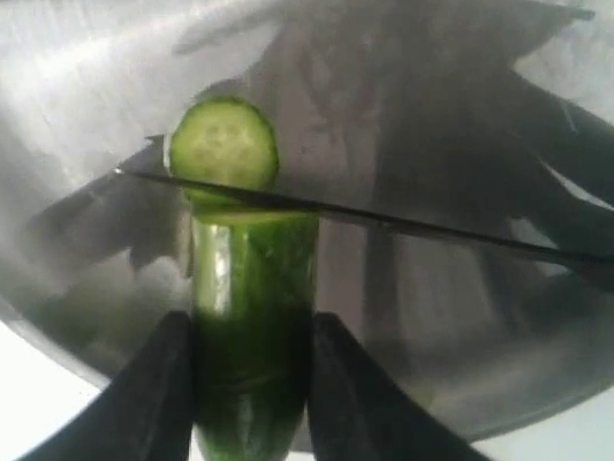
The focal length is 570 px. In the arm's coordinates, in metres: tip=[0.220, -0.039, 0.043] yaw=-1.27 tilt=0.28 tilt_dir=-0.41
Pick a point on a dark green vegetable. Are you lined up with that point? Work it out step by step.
Dark green vegetable: pixel (251, 345)
Going straight down, the gripper lands at: (251, 353)
Error right in the image ≈ -0.003 m
Error up in the image ≈ 0.009 m
Image right, in the arm's axes = (cos(yaw), sin(yaw)) = (cos(-1.27), sin(-1.27)) = (0.296, -0.955)
Image up, in the arm's axes = (-sin(yaw), cos(yaw)) = (0.955, 0.296)
Move = error right × image right + error up × image up = -0.003 × (0.296, -0.955) + 0.009 × (0.955, 0.296) = (0.008, 0.006) m
Goal = tip + move = (0.220, -0.039) + (0.008, 0.006) = (0.228, -0.033) m
Distance to move = √(0.008² + 0.006²) = 0.010 m
Lined up (within 0.02 m)? 0.010 < 0.02, so yes
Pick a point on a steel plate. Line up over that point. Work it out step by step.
Steel plate: pixel (16, 80)
Going straight down, the gripper lands at: (251, 353)
Error right in the image ≈ -0.048 m
Error up in the image ≈ 0.057 m
Image right, in the arm's axes = (cos(yaw), sin(yaw)) = (cos(-1.27), sin(-1.27)) = (0.296, -0.955)
Image up, in the arm's axes = (-sin(yaw), cos(yaw)) = (0.955, 0.296)
Move = error right × image right + error up × image up = -0.048 × (0.296, -0.955) + 0.057 × (0.955, 0.296) = (0.040, 0.063) m
Goal = tip + move = (0.220, -0.039) + (0.040, 0.063) = (0.260, 0.024) m
Distance to move = √(0.040² + 0.063²) = 0.075 m
Lined up before the move (within 0.02 m)? 0.075 ≥ 0.02, so no
